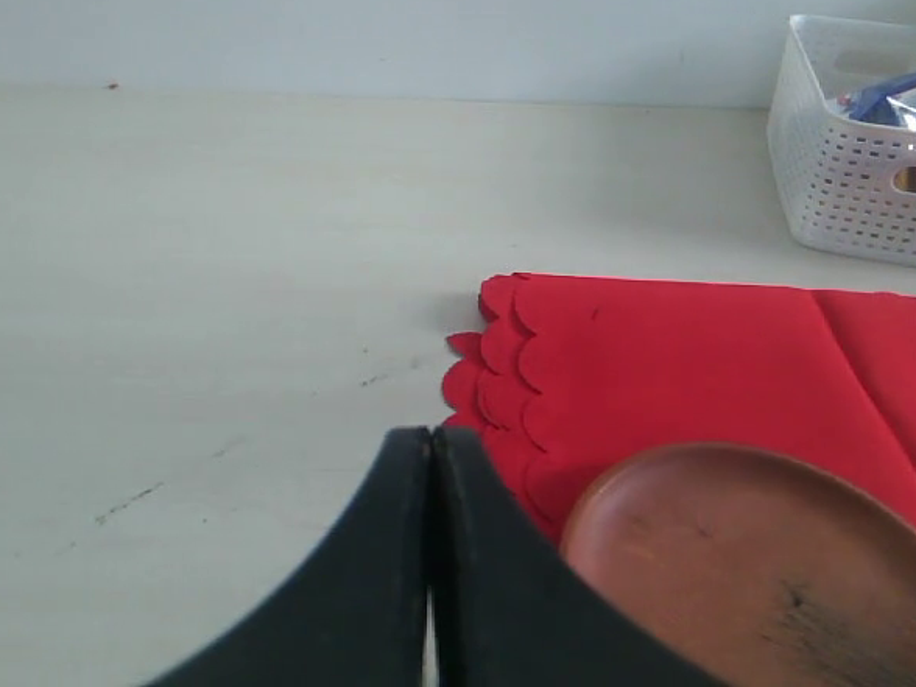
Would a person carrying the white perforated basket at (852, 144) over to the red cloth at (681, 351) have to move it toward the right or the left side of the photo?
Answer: left
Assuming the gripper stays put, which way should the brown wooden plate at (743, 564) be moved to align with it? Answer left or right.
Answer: left
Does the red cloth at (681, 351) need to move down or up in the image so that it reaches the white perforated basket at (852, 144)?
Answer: up
